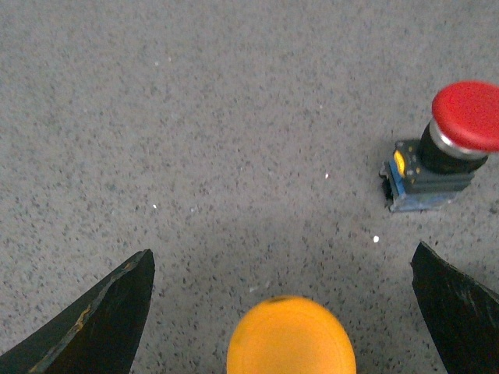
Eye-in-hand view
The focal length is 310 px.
Taking the red-capped button at (465, 108) as the fixed target, in which direction, right or left, must the yellow button at (288, 335) travel within the frame?
Answer:
right
Is the red-capped button at (465, 108) a place that the yellow button at (288, 335) reaches by moving closer to the camera or farther from the camera?
Answer:
farther
To get to the red-capped button at (465, 108), what vertical direction in the photo does the yellow button at (288, 335) need to move in?
Answer:
up
